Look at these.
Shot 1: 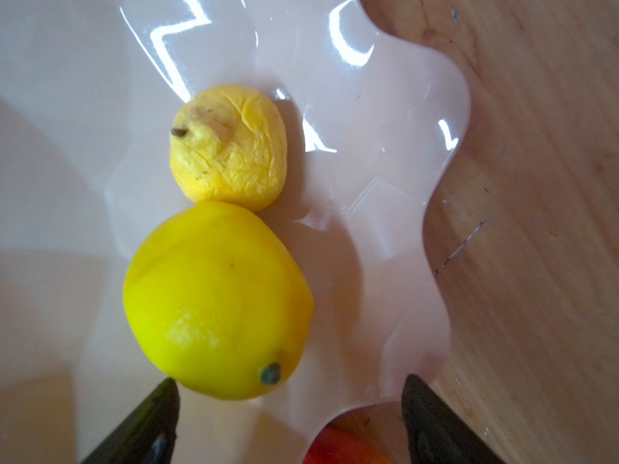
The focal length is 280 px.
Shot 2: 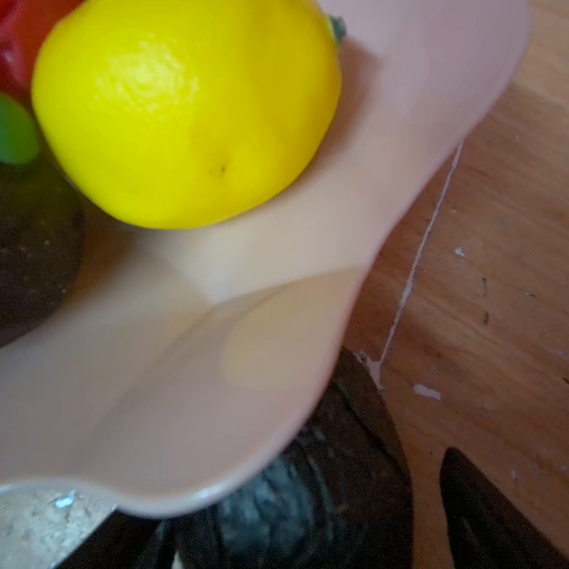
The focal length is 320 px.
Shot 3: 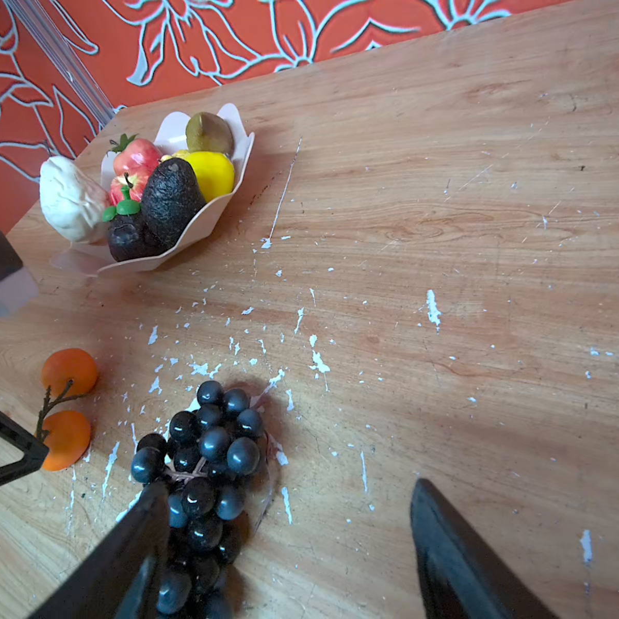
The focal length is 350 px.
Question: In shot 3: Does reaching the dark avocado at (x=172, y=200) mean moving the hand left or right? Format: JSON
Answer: {"value": "left"}

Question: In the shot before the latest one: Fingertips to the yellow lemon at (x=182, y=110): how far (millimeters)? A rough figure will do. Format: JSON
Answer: {"value_mm": 94}

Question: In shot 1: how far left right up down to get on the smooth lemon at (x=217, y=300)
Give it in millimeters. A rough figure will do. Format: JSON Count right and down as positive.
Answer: {"right_mm": -24, "down_mm": -33}

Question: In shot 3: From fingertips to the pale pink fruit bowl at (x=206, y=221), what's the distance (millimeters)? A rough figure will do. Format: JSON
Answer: {"value_mm": 281}

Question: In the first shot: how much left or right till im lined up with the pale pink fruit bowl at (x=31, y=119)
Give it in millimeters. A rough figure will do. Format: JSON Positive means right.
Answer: {"right_mm": -130}

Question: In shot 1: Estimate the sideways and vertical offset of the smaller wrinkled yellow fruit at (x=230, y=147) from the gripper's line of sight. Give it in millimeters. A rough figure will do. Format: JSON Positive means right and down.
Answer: {"right_mm": -25, "down_mm": -67}

